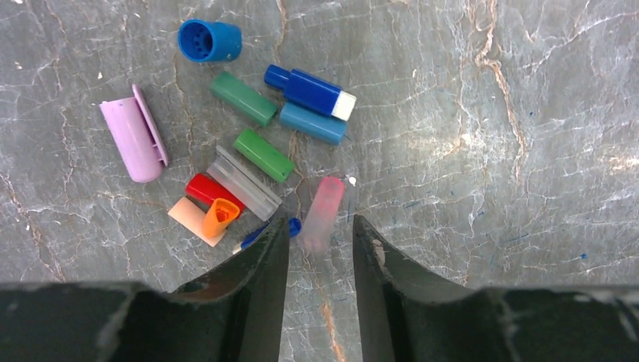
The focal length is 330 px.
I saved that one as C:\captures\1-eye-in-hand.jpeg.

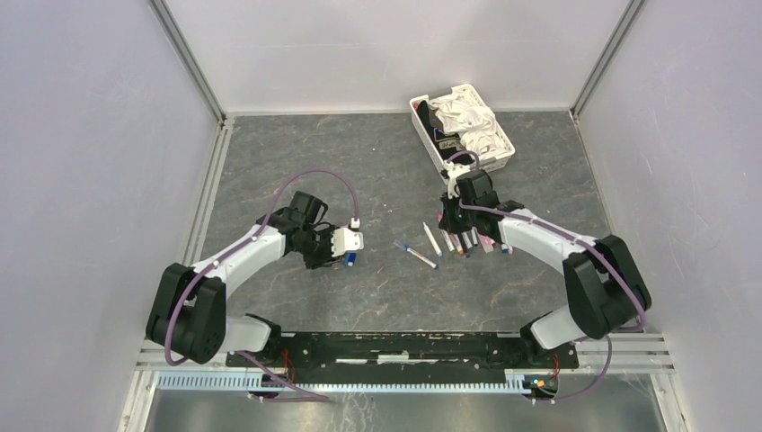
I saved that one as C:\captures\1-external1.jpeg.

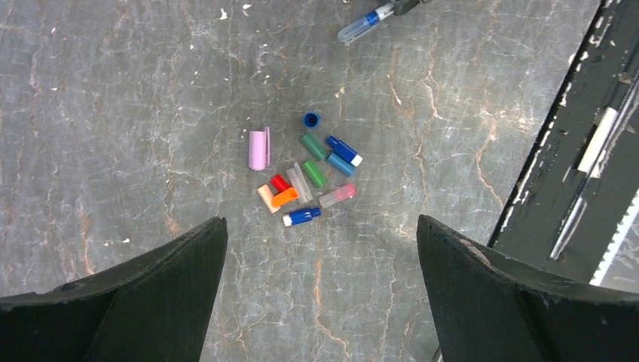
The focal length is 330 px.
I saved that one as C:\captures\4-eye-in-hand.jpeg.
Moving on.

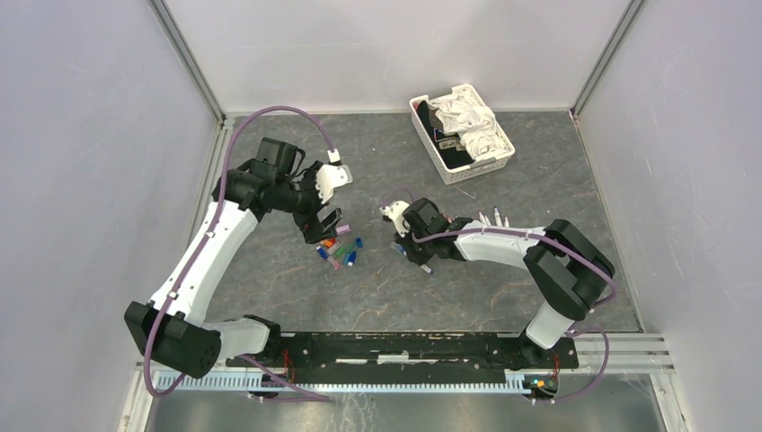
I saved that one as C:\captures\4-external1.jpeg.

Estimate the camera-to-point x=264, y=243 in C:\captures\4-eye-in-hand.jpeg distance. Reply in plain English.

Approximately 36.1 cm.

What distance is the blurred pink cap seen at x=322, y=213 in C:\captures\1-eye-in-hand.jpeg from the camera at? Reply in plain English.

Around 17.5 cm.

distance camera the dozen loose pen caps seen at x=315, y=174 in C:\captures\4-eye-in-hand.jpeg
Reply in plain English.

34.0 cm or so.

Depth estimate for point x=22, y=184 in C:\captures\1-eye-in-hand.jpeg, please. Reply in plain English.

Maybe 18.7 cm.

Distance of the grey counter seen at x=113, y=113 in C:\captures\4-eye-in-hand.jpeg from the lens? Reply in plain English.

34.5 cm or so.

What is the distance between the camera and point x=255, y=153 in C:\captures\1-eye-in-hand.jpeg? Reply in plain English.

15.6 cm.

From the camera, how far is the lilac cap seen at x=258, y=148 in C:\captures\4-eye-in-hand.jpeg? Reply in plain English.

About 32.6 cm.

